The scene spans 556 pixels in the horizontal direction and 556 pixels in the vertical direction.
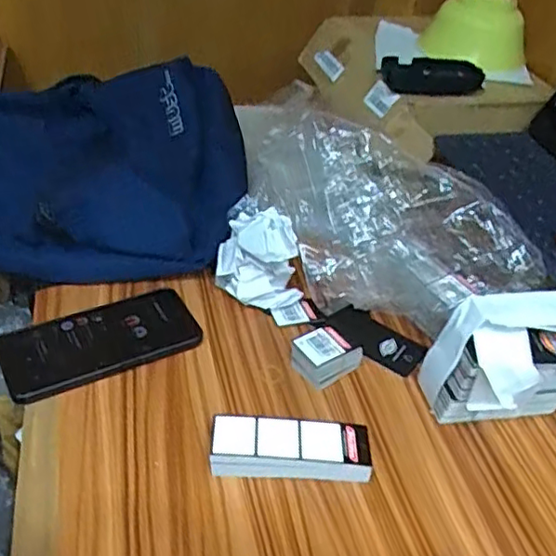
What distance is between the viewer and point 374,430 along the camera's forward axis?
0.521m

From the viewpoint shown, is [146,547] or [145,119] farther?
[145,119]

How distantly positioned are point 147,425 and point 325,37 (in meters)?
0.607

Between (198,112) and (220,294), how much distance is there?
22.9 cm

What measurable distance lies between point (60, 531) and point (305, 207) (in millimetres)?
374

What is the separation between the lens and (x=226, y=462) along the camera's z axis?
449mm

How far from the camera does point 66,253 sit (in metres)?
0.609

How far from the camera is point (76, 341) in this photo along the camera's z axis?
542 millimetres

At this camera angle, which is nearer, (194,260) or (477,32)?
(194,260)

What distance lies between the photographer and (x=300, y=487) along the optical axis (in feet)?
1.524

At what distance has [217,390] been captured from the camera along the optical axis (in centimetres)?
52.6

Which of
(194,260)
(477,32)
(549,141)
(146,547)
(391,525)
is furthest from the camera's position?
(477,32)

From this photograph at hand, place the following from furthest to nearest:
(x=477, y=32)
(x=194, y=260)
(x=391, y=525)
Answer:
(x=477, y=32), (x=194, y=260), (x=391, y=525)

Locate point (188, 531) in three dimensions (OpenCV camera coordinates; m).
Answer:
(-0.064, 0.180, 0.426)

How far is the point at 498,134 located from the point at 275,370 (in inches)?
15.38

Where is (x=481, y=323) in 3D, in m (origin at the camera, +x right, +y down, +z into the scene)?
(0.158, 0.035, 0.484)

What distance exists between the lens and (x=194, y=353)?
1.816 ft

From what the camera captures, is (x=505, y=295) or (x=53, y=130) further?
(x=53, y=130)

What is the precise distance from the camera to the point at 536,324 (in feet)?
1.619

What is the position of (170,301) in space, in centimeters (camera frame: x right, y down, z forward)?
(-10.3, 2.3, 58.3)

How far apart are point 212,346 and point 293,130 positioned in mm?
228

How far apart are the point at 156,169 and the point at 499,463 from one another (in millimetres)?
432

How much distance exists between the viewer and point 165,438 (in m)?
0.477
